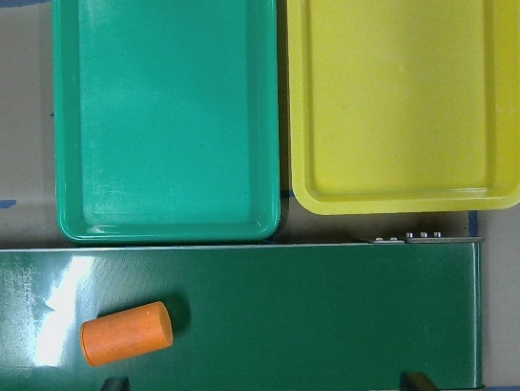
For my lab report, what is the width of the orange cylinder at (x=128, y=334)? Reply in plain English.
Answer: Approximately 1.8 inches.
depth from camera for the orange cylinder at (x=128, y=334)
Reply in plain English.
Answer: Estimated at 17.3 inches.
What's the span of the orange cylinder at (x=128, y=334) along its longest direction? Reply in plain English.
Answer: I'd put the orange cylinder at (x=128, y=334) at 3.6 inches.
